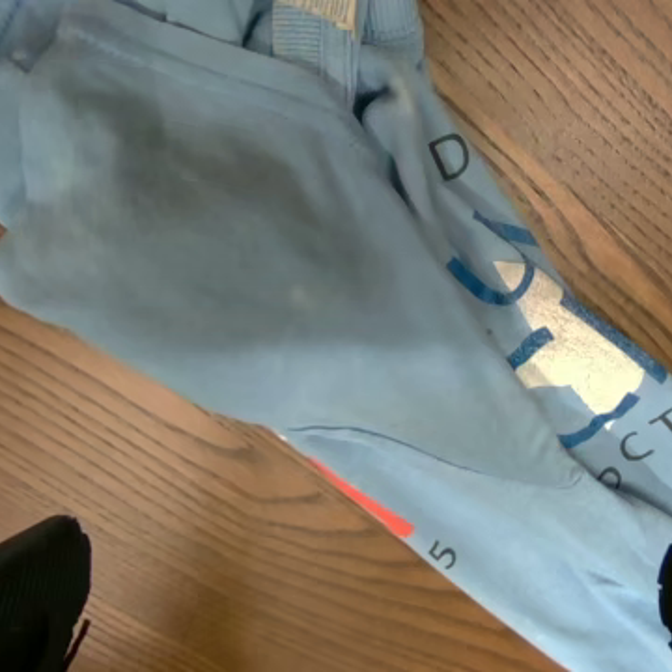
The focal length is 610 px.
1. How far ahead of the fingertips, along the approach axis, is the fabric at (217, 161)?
5.6 inches
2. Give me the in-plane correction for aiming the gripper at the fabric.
left by 2.2 inches, up by 1.4 inches
